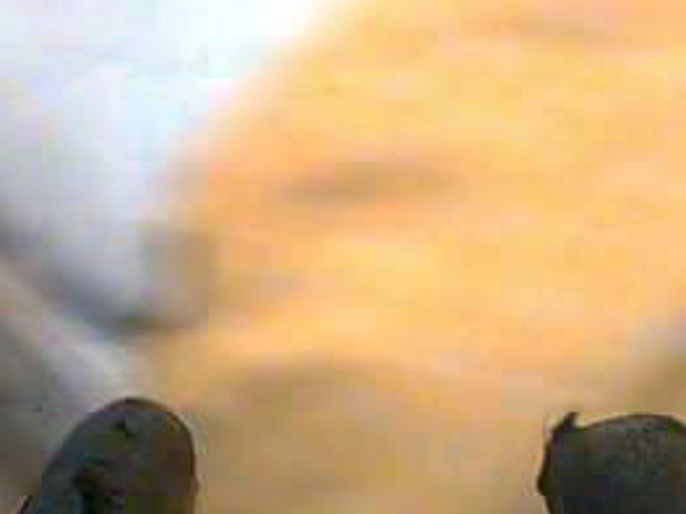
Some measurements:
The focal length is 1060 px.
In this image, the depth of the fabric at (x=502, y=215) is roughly 11.3 inches.
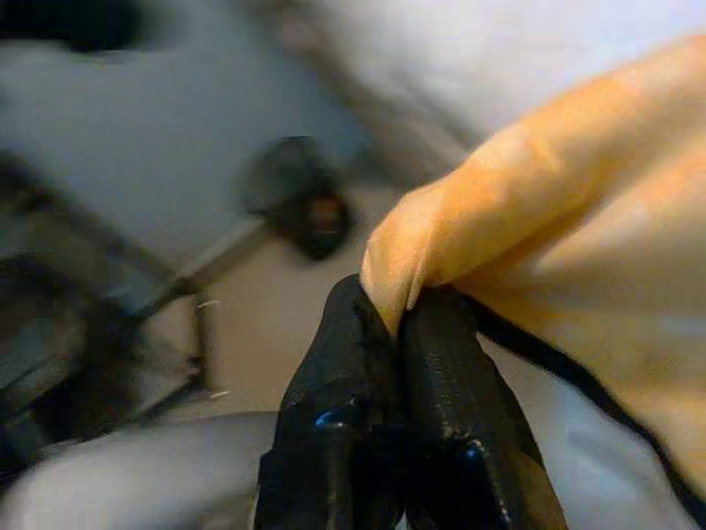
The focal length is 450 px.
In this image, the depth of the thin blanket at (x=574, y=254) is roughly 3.1 inches.
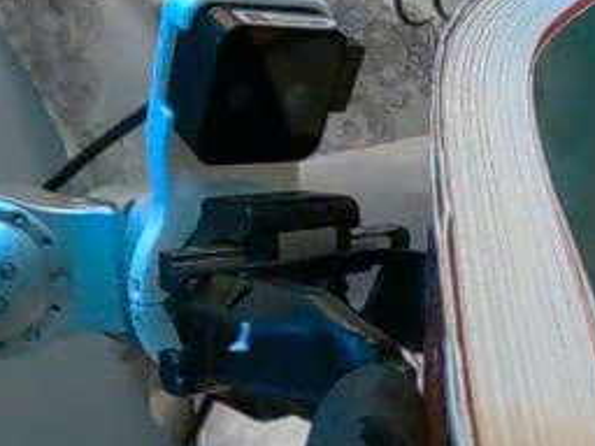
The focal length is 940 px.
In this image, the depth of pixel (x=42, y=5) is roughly 43.3 inches.
